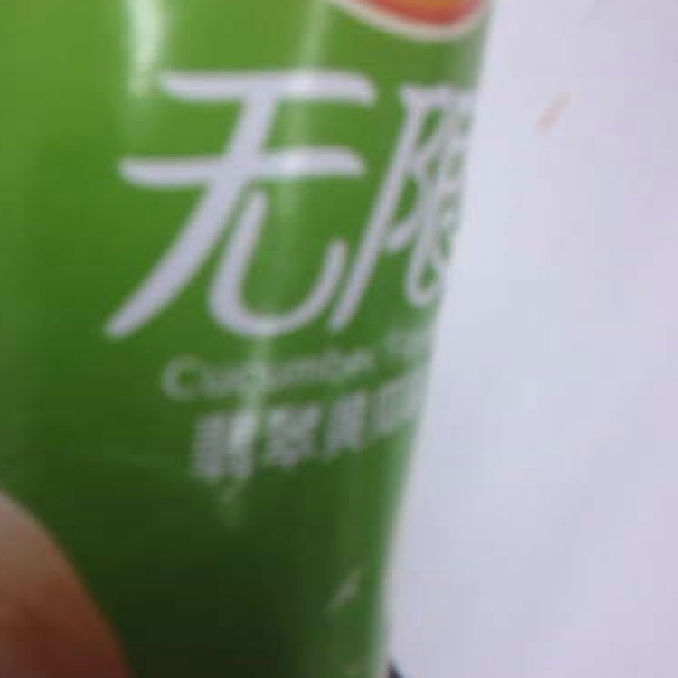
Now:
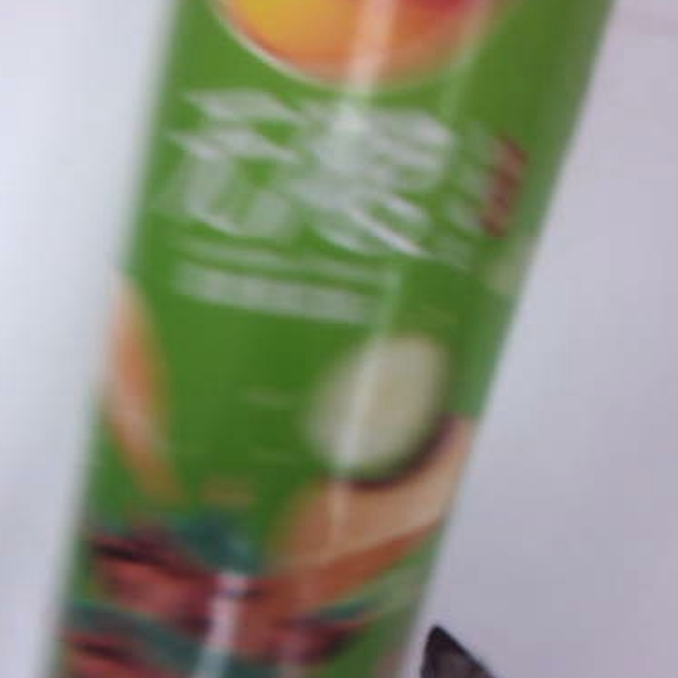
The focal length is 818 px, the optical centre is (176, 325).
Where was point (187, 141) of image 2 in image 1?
moved
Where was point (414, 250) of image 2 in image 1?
moved
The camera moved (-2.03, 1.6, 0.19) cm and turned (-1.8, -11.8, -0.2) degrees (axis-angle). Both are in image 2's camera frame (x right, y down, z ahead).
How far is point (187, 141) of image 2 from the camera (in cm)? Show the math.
Match in image 1: it moved, so can't triangulate
Depth: about 10.7 cm
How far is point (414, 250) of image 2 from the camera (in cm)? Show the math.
Match in image 1: it moved, so can't triangulate
Depth: about 10.3 cm
